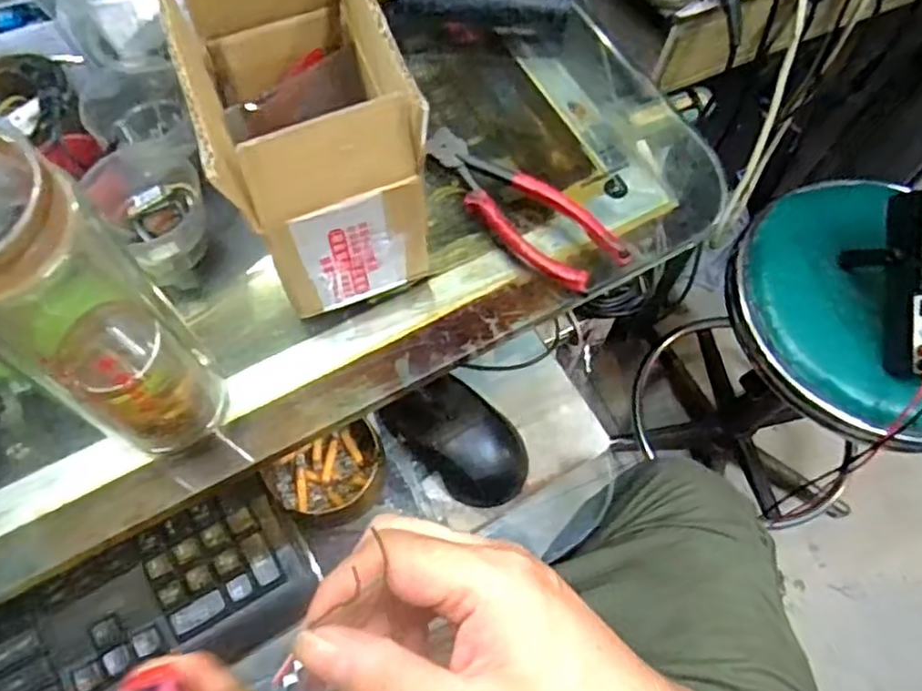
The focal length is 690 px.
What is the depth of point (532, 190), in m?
0.40
